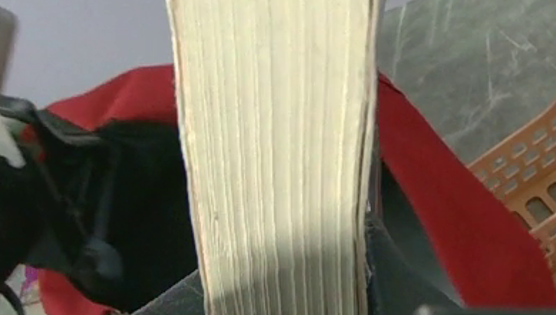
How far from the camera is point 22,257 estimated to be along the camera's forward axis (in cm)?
30.8

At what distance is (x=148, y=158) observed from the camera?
1.271ft

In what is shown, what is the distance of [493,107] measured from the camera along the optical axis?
61.8 cm

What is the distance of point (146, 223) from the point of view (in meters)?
0.390

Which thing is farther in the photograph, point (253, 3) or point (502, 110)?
point (502, 110)

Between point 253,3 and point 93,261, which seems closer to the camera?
point 253,3

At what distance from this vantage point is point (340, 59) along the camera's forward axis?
0.071m

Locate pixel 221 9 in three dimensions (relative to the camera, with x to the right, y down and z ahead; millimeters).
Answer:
(-6, -17, 71)

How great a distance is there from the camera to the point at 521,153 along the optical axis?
508 millimetres

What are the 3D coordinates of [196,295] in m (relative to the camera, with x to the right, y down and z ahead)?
(-0.012, 0.021, 0.094)

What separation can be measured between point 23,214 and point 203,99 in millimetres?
257

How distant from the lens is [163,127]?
1.301 ft

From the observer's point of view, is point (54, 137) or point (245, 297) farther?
point (54, 137)

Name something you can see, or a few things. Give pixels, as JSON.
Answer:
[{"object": "red bag", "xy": [442, 197]}]

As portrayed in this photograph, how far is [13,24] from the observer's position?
0.893 feet

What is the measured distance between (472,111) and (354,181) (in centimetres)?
59.1

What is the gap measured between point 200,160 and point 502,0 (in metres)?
0.688

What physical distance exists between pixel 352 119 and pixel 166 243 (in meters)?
0.336
